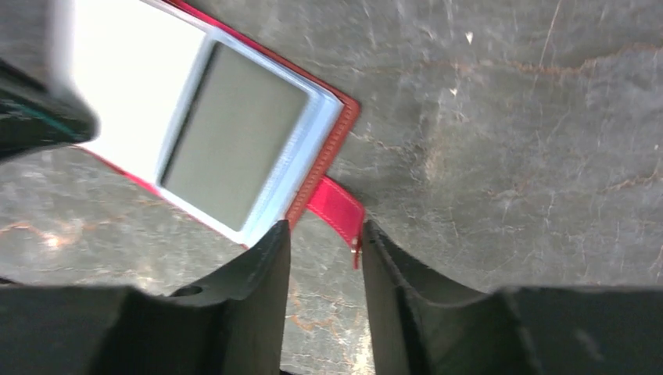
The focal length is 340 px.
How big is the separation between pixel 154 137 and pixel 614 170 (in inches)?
9.27

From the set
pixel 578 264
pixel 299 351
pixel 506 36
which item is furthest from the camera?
pixel 299 351

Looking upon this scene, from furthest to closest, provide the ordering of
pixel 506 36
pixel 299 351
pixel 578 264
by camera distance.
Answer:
1. pixel 299 351
2. pixel 578 264
3. pixel 506 36

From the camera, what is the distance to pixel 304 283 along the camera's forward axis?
20.1 cm

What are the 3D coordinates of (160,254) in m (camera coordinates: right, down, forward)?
(-0.108, 0.042, 0.214)

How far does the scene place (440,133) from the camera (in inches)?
6.47

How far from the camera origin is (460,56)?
0.504ft

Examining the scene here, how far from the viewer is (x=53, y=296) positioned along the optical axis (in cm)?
3.4

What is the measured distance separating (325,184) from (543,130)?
0.353ft

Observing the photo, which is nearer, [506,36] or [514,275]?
[506,36]

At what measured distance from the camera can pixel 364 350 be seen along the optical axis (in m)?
0.206

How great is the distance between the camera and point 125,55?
181 millimetres

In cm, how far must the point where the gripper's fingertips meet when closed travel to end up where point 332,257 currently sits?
4.9

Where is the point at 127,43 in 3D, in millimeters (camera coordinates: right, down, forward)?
(-108, -78, 179)

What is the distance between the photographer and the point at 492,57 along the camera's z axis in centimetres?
15.2

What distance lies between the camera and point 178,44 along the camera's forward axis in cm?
17.4

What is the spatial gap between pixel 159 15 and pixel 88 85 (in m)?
0.061

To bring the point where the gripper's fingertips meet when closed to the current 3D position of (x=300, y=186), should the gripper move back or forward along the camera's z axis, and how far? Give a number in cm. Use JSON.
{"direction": "forward", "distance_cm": 3.4}

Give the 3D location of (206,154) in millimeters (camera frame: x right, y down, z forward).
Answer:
(-69, -19, 189)

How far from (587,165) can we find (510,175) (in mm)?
33

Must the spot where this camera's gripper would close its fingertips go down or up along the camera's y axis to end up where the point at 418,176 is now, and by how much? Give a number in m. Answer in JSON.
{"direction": "up", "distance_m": 0.023}

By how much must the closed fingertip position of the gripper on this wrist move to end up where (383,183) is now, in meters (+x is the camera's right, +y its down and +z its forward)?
(0.030, -0.019, 0.027)

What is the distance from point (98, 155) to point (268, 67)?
0.396 ft

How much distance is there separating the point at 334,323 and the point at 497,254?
0.102 metres

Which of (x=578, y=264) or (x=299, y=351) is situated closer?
(x=578, y=264)

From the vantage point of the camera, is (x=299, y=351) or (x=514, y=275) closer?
(x=514, y=275)

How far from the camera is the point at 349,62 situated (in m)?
0.163
